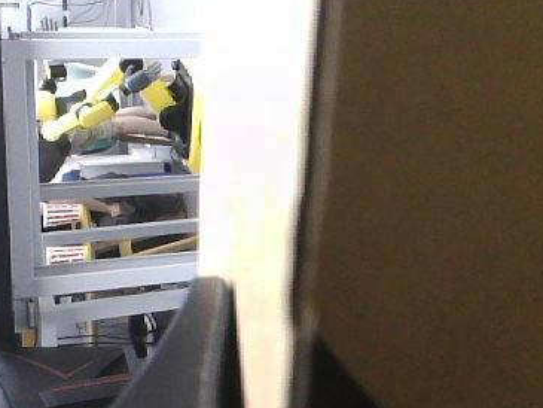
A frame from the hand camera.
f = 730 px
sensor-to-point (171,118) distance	306 cm.
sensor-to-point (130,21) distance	472 cm.
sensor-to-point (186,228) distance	254 cm.
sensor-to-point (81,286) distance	171 cm.
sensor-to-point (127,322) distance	198 cm.
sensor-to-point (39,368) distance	151 cm.
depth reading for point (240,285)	11 cm.
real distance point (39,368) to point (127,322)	47 cm.
